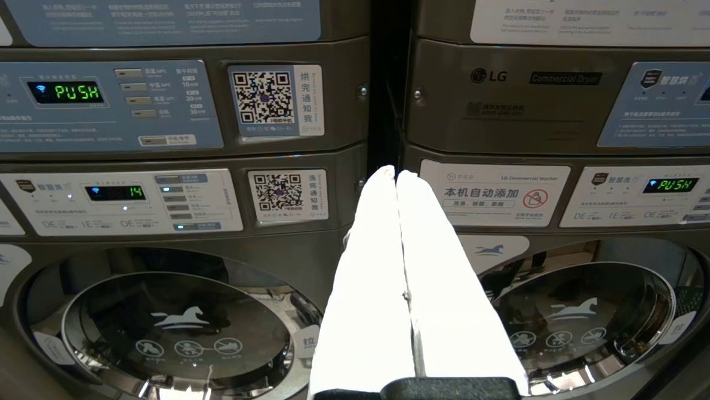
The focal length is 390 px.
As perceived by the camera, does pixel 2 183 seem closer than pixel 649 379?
Yes

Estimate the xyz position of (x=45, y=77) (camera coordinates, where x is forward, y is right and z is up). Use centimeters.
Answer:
(40.6, -31.8, 12.6)

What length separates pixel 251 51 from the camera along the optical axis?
40.3 cm

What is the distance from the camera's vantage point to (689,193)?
528 mm

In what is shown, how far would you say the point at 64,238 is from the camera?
551 mm

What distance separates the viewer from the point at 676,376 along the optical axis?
91.7 centimetres

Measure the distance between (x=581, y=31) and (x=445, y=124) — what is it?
0.529ft

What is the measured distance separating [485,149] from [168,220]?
424 millimetres

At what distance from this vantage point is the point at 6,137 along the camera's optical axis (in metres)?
0.45

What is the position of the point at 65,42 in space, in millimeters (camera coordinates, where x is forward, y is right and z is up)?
(385, -282, 153)

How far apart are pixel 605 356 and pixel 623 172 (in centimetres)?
52.5

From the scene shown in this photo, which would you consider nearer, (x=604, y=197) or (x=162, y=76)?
(x=162, y=76)

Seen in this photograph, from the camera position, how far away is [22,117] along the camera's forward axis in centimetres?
43.4

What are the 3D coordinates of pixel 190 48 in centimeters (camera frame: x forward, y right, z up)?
(39.5, -16.5, 15.2)

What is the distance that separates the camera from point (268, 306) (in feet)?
2.21

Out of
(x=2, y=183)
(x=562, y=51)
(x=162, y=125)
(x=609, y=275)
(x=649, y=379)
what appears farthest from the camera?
(x=649, y=379)

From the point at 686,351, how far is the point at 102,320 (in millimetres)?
1239

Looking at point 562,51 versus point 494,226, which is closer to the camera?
point 562,51

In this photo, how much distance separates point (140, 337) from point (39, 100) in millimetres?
485

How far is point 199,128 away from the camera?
1.475ft

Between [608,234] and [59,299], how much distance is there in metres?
0.90

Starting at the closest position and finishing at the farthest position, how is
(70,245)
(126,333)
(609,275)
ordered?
(70,245) → (609,275) → (126,333)

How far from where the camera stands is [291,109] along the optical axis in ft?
1.47
